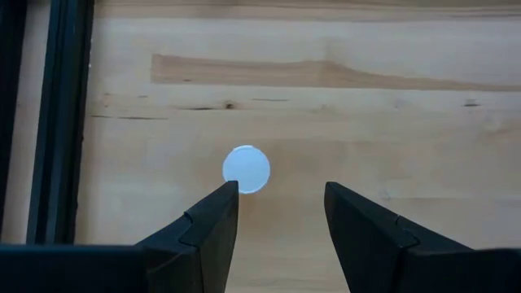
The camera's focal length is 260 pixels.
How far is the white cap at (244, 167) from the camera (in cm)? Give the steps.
Physical span ≈ 2.8 cm
Edges: (228, 154), (265, 183)
Span in pixels = sqrt((265 - 228)^2 + (183 - 154)^2) = 47 px
Distance from the camera = focal length * physical span / span in pixels = 260 * 2.8 / 47 = 15.5 cm
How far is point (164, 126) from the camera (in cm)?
22.0
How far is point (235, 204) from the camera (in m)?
0.093
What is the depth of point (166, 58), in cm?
22.7
